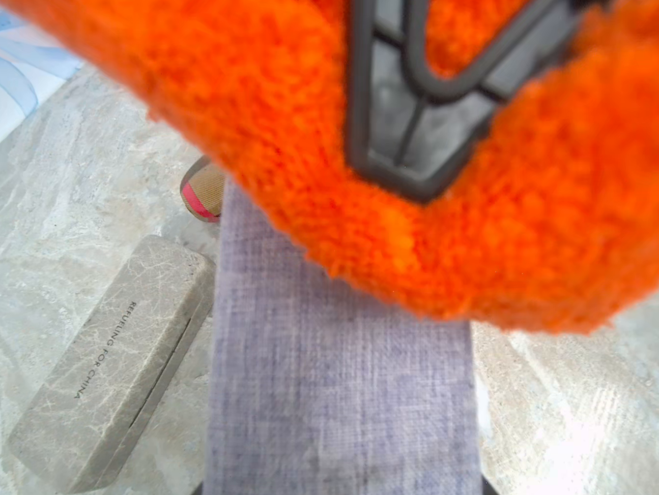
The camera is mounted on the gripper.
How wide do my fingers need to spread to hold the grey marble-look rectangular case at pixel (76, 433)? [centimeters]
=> 7.2cm
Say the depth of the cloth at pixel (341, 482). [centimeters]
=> 6.3cm
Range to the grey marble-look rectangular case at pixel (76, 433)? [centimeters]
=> 20.7cm
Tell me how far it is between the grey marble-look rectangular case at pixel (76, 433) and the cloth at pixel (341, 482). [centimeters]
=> 22.8cm
